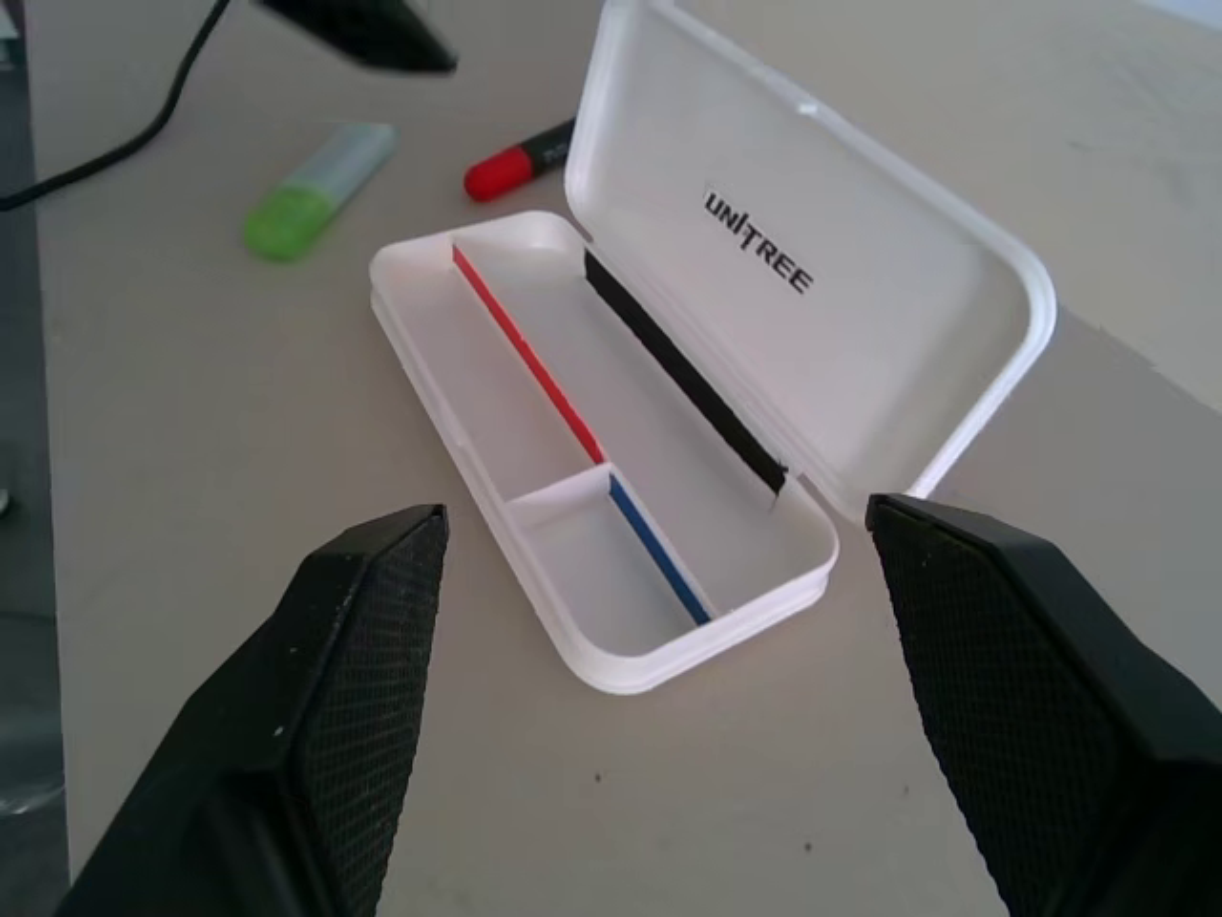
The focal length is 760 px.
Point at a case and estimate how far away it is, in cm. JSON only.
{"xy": [783, 323], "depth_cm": 23.1}
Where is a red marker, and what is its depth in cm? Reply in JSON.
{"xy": [541, 153], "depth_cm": 35.7}
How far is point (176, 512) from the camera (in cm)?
23.3
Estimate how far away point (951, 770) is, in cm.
7.9
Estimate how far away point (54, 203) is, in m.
0.336
